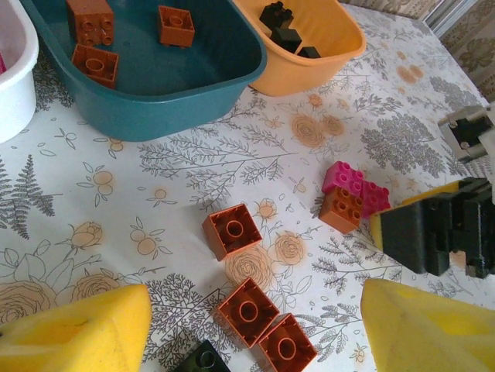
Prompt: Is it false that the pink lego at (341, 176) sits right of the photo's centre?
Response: no

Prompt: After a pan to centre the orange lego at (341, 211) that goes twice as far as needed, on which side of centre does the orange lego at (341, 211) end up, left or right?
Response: left

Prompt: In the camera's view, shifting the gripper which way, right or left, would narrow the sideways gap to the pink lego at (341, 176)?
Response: right

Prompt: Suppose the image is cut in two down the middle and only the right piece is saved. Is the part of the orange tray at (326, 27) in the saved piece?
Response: yes

